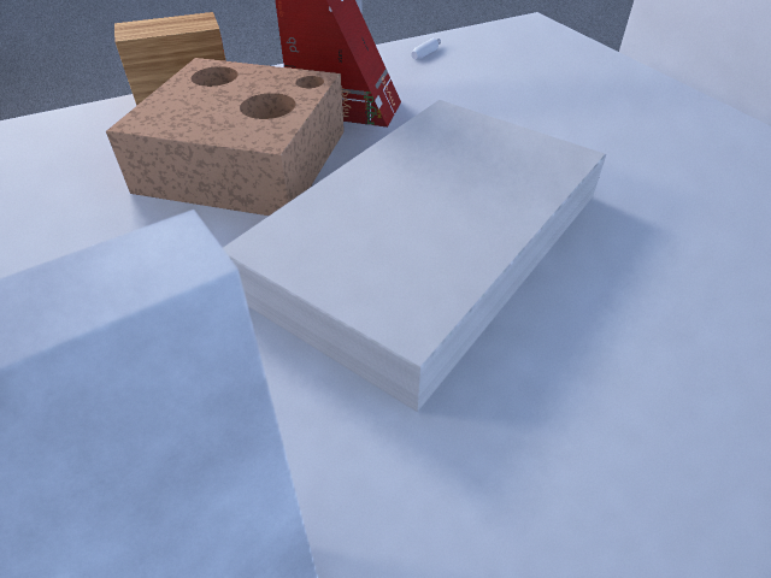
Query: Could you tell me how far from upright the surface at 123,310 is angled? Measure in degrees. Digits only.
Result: 89
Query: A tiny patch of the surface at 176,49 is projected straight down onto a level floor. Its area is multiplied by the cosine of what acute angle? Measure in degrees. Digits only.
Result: 90
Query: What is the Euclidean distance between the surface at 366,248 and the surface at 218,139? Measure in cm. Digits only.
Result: 13.4
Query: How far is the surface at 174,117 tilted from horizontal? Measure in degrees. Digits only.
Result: 0
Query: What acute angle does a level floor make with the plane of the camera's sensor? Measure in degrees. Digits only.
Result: 45
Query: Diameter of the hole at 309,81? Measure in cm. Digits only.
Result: 2.1
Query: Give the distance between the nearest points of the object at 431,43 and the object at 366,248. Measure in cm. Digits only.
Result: 15.5
